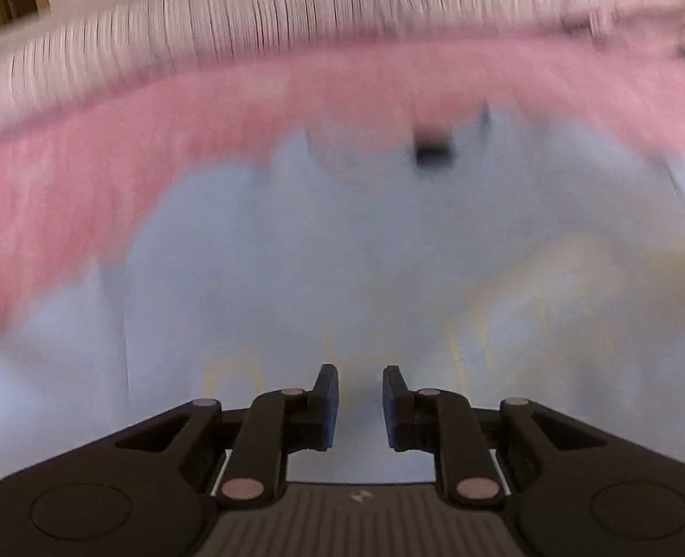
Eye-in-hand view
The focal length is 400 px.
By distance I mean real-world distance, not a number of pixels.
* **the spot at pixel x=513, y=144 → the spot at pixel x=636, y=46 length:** 585 mm
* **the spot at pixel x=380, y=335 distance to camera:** 201 mm
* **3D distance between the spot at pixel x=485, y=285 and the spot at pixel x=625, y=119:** 328 mm
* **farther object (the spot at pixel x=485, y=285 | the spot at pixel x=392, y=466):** the spot at pixel x=485, y=285
